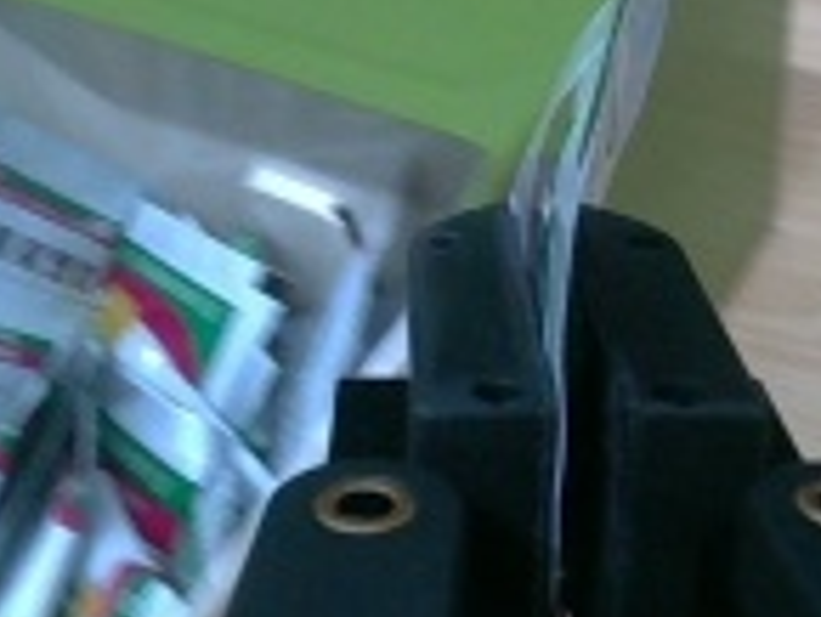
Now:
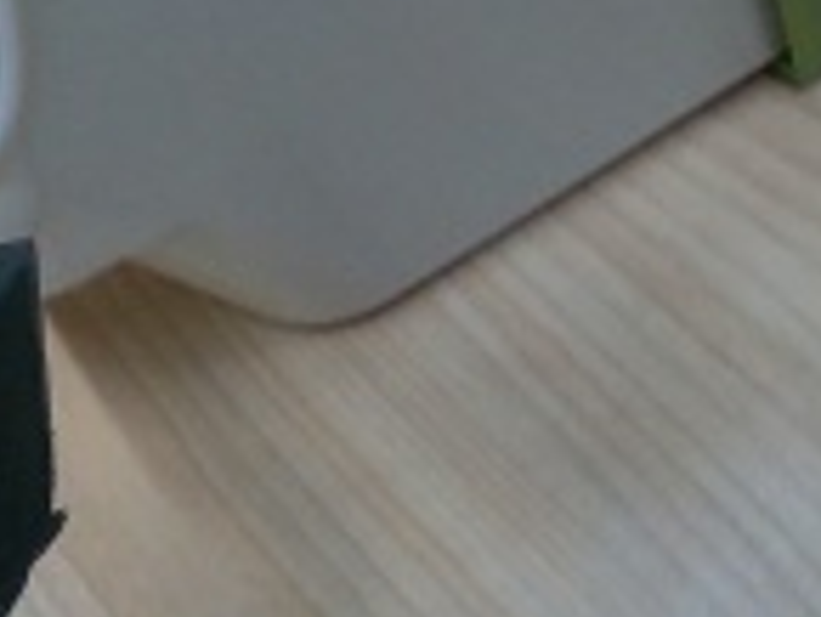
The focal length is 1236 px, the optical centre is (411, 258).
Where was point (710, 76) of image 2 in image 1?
hidden
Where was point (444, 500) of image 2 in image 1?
out of view
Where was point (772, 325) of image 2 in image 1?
out of view
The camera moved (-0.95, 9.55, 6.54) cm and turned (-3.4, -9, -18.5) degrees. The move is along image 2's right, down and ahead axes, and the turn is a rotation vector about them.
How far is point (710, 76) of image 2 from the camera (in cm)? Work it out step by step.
In image 1: hidden, so can't triangulate
Depth ≈ 19.0 cm
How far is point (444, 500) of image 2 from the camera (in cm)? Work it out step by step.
In image 1: out of view, so can't triangulate
Depth ≈ 15.8 cm
